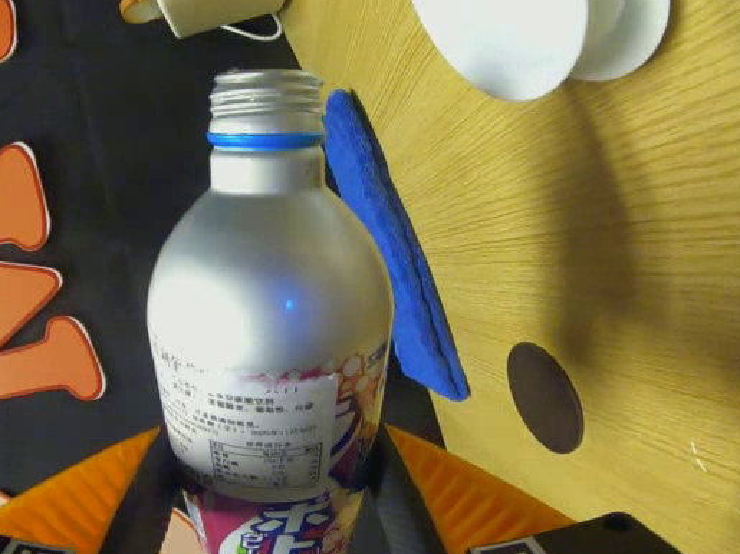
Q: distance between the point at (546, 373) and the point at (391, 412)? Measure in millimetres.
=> 313 mm
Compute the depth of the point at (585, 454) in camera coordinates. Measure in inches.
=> 10.2 in
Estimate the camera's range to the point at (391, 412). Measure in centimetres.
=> 55.5 cm
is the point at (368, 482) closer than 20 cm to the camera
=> yes
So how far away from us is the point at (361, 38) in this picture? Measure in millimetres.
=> 332 mm
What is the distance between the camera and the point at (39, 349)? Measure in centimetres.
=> 41.8 cm
